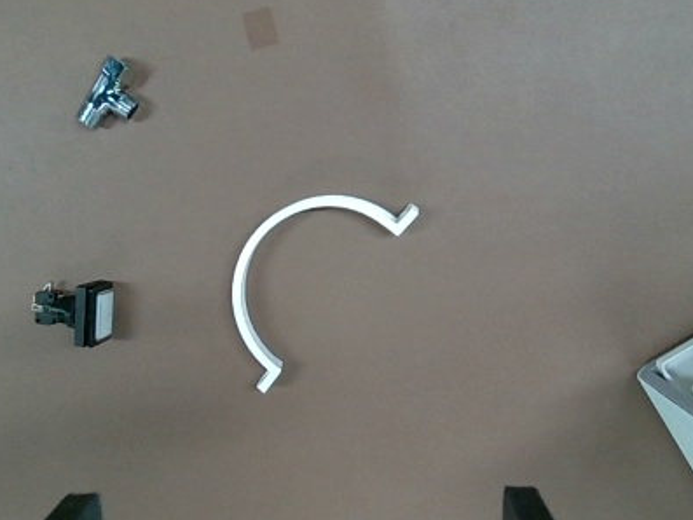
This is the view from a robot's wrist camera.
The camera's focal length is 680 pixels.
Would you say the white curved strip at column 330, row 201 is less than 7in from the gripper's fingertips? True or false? False
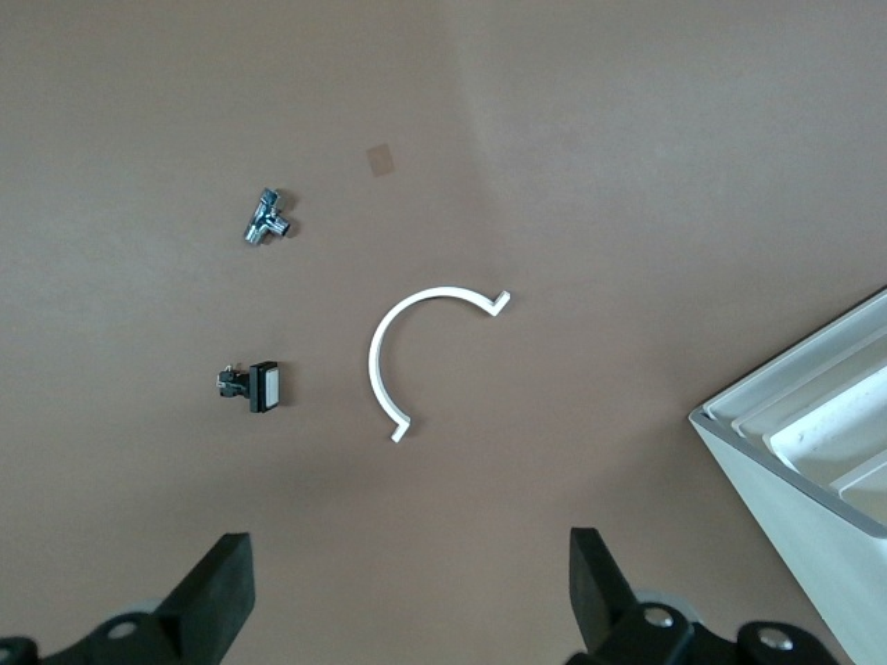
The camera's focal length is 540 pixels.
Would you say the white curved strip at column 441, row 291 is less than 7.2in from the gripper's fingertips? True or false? False
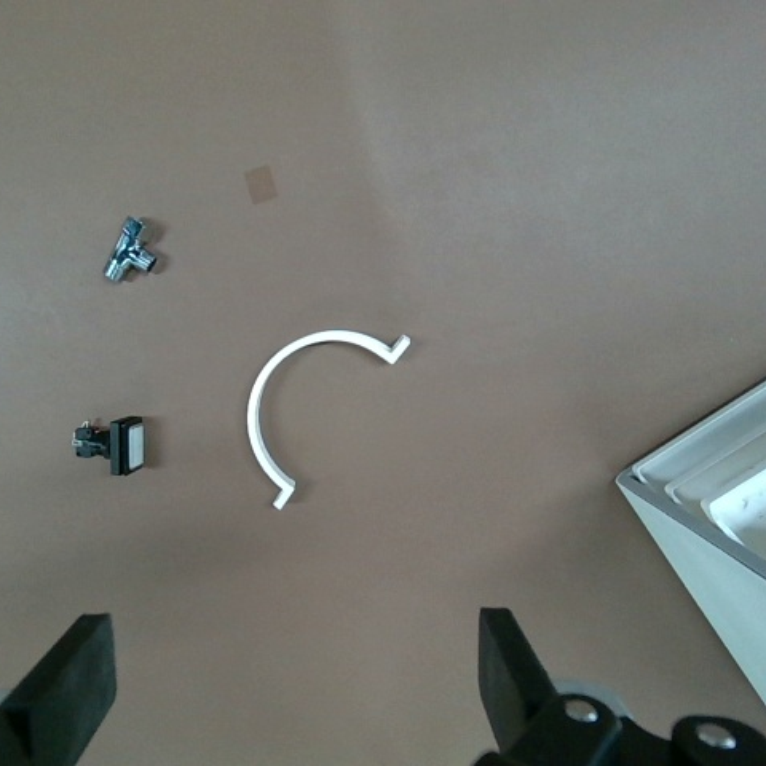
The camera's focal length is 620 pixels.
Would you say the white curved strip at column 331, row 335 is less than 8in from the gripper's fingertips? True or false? False
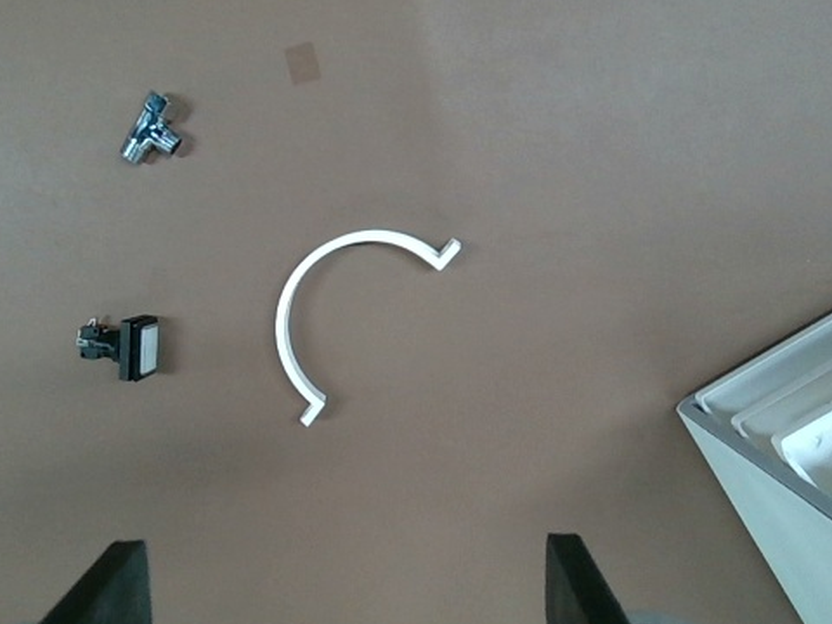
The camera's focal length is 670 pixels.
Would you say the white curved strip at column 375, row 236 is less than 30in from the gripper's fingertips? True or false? True
